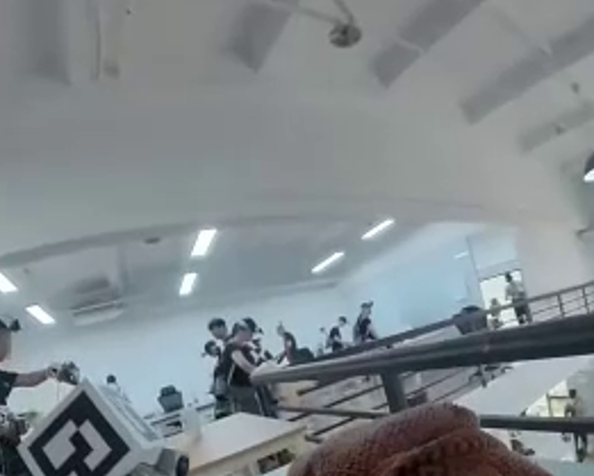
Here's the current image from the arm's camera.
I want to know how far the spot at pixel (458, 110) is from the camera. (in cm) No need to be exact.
Around 452 centimeters

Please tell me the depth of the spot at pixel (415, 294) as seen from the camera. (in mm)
Around 6284 millimeters

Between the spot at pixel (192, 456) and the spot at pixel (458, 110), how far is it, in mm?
Around 4965 millimeters

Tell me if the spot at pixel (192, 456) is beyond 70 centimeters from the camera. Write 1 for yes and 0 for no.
1

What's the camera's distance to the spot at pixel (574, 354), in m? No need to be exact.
Around 0.52 meters

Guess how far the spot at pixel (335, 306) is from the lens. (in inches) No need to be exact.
Around 262 inches

